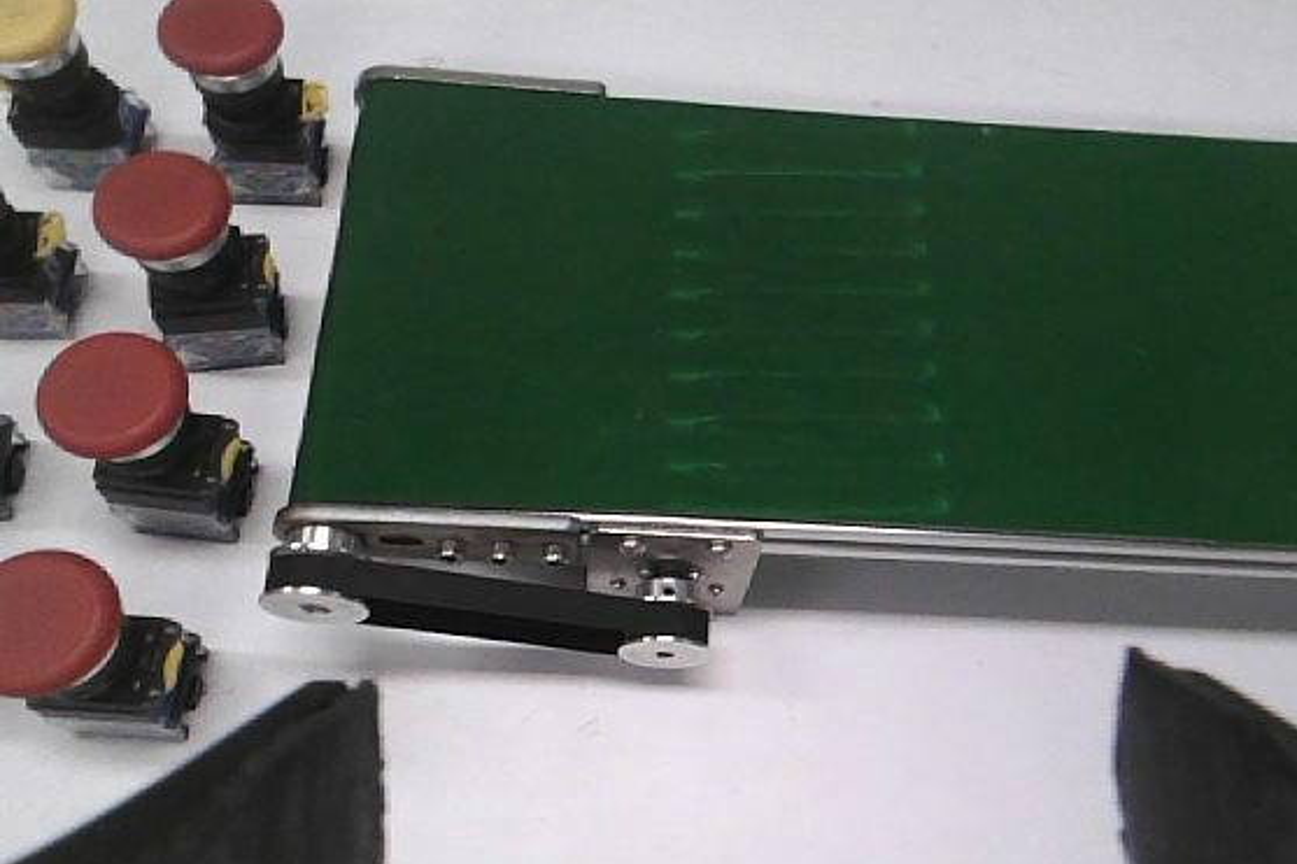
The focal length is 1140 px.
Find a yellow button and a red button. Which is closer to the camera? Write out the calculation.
Yellow button: at (24, 15), depth ≈ 35.7 cm
Red button: at (59, 597), depth ≈ 28.9 cm
Comparison: 28.9 < 35.7
Closer to the camera: red button
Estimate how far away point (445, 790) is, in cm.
34.8
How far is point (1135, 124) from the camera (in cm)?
48.4
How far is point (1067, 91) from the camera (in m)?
0.488
